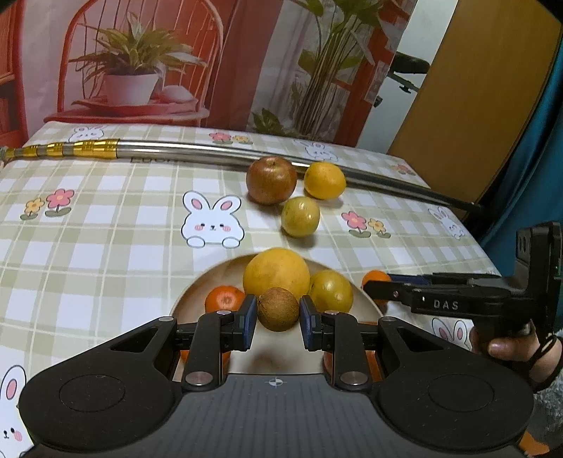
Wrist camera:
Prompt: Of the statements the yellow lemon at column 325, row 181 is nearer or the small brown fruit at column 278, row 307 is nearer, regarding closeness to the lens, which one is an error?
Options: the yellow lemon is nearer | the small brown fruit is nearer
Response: the yellow lemon is nearer

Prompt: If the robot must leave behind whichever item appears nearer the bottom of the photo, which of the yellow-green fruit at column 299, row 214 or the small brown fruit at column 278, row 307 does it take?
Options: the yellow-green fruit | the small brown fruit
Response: the yellow-green fruit

